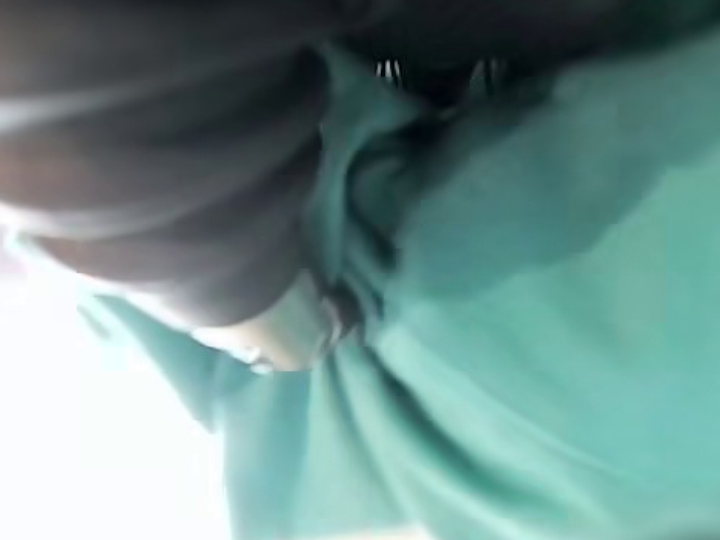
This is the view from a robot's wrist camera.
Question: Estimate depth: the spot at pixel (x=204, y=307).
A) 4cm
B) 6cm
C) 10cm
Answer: C) 10cm

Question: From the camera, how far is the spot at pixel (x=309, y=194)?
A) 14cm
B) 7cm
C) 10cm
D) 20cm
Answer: C) 10cm

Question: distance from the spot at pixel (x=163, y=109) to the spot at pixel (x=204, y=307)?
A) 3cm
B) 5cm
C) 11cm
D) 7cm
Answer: B) 5cm

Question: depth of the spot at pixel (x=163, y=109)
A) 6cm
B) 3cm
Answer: A) 6cm

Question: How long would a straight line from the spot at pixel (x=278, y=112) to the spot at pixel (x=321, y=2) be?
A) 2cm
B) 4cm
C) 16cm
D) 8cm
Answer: A) 2cm

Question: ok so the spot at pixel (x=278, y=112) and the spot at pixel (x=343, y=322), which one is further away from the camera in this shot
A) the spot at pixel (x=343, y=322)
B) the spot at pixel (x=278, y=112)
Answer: A) the spot at pixel (x=343, y=322)

